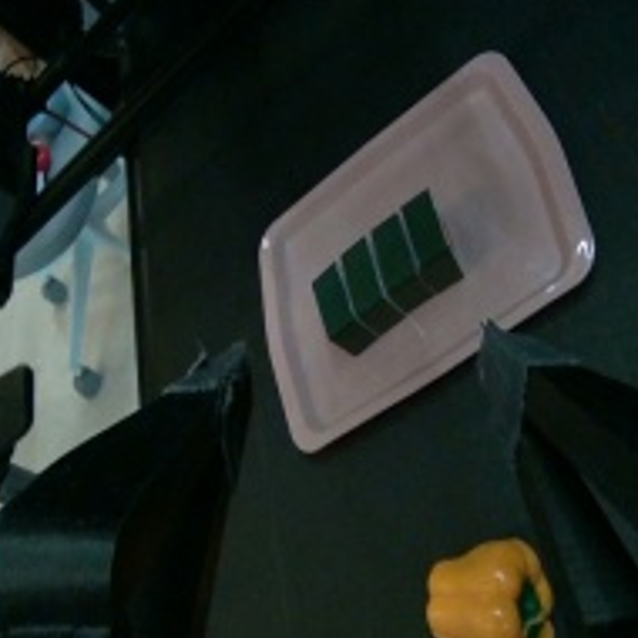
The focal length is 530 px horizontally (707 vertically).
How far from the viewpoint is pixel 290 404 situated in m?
0.39

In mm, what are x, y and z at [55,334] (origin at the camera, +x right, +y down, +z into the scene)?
(-1112, 46, 2269)

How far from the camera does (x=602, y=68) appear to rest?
0.32 m

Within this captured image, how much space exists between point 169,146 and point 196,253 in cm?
12.7

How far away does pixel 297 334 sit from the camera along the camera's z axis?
410mm

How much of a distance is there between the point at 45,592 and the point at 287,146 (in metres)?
0.42

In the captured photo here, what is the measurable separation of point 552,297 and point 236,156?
319mm

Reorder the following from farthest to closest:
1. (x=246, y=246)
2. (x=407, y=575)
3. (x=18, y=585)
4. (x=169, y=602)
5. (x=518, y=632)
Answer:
(x=246, y=246), (x=407, y=575), (x=518, y=632), (x=169, y=602), (x=18, y=585)

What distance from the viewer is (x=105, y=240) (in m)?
1.91

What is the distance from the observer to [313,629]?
343mm

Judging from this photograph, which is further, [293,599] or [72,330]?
[72,330]

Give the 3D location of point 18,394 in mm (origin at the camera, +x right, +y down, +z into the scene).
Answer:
(-476, 89, 855)

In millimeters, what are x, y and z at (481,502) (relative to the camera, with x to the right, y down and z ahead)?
(95, 79, 304)

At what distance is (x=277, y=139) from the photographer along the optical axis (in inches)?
18.96

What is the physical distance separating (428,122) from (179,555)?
1.076 feet

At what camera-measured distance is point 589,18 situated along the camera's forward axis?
0.33 meters

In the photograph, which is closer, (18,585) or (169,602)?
(18,585)

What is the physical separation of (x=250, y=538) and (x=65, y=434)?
1.89 meters

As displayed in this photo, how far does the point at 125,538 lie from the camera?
0.08 meters

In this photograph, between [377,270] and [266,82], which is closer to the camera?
[377,270]

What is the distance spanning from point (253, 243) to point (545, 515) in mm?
377

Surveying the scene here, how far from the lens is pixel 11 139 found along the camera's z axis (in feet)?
2.40

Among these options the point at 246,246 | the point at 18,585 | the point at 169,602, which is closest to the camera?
the point at 18,585
